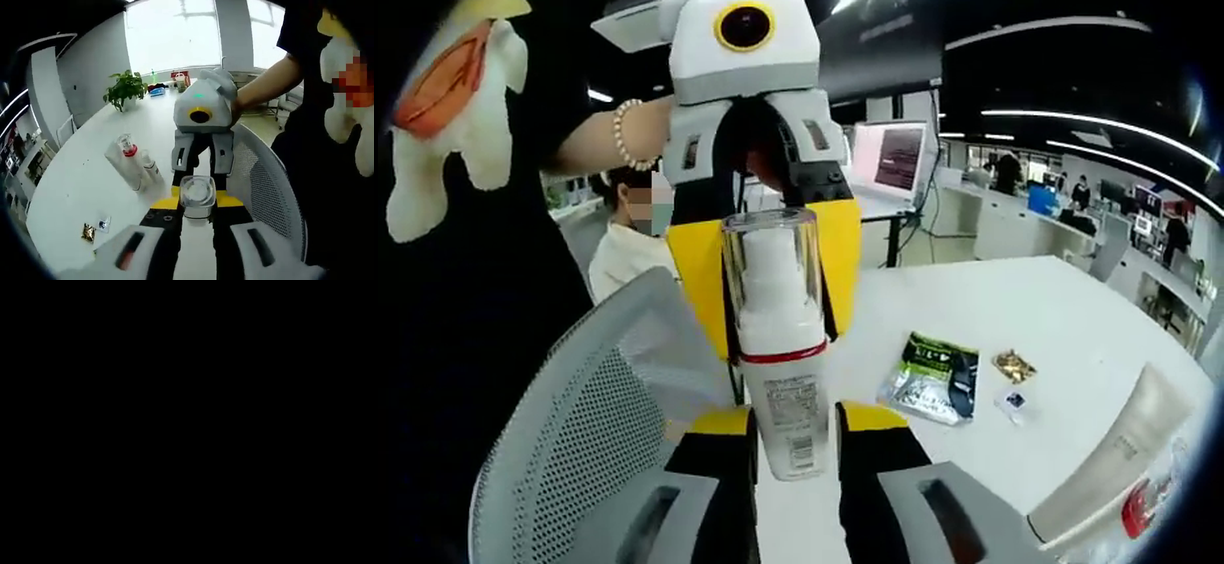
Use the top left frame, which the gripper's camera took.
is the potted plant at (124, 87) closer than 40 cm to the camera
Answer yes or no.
No.
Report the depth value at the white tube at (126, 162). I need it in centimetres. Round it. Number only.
28
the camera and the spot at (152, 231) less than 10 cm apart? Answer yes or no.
Yes.
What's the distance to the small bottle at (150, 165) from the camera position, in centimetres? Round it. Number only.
31
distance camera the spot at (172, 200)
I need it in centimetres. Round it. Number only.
10
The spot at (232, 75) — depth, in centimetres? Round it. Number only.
184
